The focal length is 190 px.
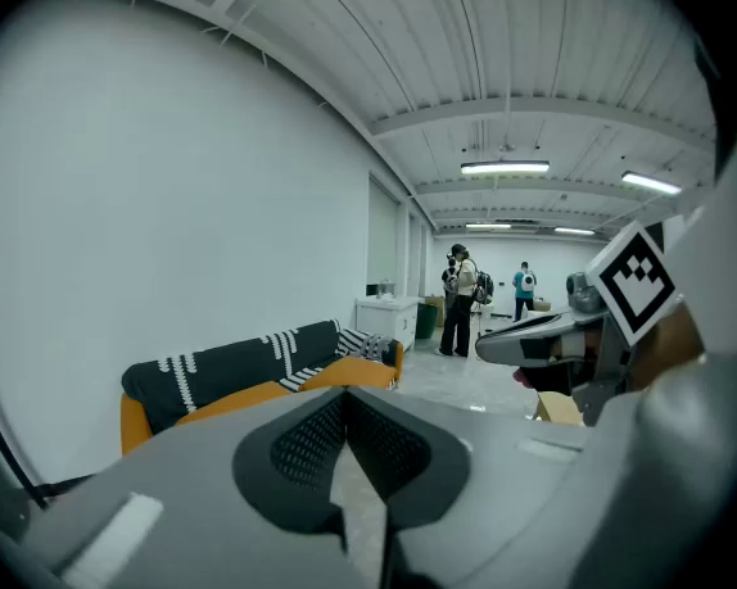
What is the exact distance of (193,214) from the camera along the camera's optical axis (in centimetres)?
71.0

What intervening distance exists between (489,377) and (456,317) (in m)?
0.963

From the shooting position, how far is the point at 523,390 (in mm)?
1637

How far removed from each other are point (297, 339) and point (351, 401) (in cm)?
132.5

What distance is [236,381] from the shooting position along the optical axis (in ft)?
2.834

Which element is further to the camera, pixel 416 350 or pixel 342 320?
pixel 416 350

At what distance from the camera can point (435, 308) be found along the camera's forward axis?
321.2 cm

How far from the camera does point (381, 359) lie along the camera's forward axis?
4.971 ft

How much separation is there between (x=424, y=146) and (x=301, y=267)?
2493mm

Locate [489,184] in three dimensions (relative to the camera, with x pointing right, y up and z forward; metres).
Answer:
(2.222, 1.999, 2.982)

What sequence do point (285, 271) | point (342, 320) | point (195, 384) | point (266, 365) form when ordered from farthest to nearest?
1. point (342, 320)
2. point (285, 271)
3. point (266, 365)
4. point (195, 384)

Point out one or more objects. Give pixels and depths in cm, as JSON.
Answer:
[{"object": "sofa", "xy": [238, 361], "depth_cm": 90.3}]

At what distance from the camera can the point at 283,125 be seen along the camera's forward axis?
3.546ft

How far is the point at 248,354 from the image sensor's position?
96.5cm

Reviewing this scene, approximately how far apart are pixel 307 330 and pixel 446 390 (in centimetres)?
145.1

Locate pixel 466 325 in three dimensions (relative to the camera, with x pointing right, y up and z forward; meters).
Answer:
(1.427, -0.440, 2.658)

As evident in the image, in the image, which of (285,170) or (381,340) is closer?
(285,170)

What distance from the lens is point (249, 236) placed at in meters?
1.014
